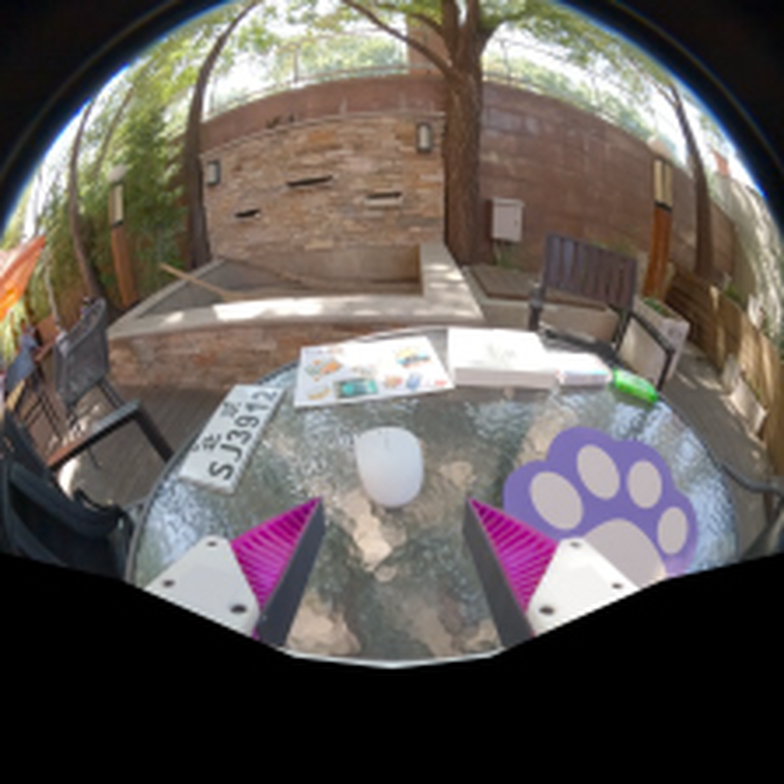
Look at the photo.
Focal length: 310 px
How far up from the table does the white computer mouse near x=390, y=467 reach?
Roughly 3.8cm

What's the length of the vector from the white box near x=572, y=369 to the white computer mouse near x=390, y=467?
Roughly 32.7cm

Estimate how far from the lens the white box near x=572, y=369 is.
Roughly 40.6cm

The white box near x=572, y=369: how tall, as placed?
Roughly 1.7cm

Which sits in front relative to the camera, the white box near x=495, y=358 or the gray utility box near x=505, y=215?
The white box

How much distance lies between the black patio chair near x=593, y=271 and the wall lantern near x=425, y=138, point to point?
Roughly 207.6cm

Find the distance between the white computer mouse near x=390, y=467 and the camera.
Roughly 25.7cm

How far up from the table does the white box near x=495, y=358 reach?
Roughly 2.7cm

